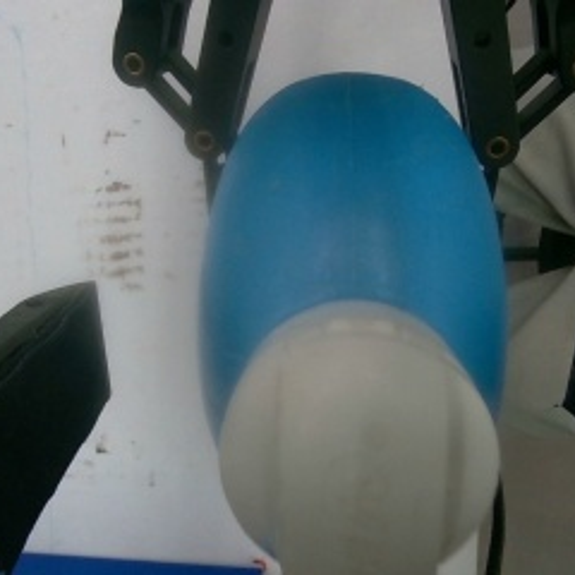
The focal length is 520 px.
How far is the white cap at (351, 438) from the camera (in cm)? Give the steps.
Actual span ≈ 2.9 cm
Endpoints: (221, 438), (494, 438)
Apparent span = 494 - 221 = 273 px
Depth = focal length * actual span / apparent span = 520 * 2.9 / 273 = 5.5 cm
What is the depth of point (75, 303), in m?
0.098
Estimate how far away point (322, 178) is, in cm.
7.3
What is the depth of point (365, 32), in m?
0.317
